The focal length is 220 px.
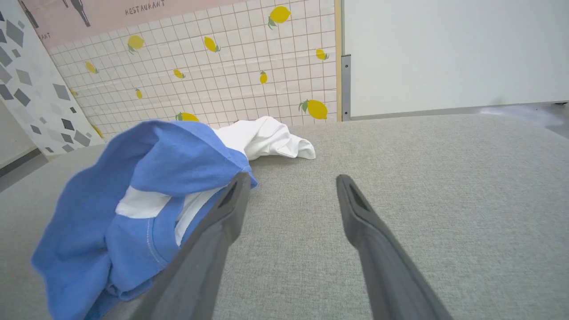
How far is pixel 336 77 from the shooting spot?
0.846m

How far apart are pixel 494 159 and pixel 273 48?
75.3cm

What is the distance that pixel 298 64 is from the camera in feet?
2.755

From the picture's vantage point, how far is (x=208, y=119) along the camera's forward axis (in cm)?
102.8

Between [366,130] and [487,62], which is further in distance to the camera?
[487,62]

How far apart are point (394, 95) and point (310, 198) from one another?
0.993 m

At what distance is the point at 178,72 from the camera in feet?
3.019

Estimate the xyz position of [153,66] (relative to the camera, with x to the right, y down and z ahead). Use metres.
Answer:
(-0.554, -0.394, 0.919)

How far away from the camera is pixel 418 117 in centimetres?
40.9

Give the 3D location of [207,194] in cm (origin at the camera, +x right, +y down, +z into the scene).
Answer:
(-7.9, 3.6, 22.6)

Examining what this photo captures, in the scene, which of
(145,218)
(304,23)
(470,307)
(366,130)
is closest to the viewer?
(470,307)

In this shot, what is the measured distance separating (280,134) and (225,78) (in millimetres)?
724

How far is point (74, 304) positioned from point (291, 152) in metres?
0.248

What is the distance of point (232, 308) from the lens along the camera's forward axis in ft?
0.548

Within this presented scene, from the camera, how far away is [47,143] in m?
1.263

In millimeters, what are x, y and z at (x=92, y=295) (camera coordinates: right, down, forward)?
(-144, 103, 158)

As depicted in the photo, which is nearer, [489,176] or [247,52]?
[489,176]

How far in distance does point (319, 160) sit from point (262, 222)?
12.7 centimetres

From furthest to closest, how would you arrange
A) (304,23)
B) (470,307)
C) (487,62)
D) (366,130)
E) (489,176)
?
(487,62), (304,23), (366,130), (489,176), (470,307)

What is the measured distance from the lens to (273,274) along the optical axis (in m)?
0.183

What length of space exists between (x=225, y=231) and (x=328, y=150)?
0.273 metres

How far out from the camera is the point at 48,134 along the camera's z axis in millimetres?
1219

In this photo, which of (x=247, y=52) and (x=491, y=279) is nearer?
(x=491, y=279)
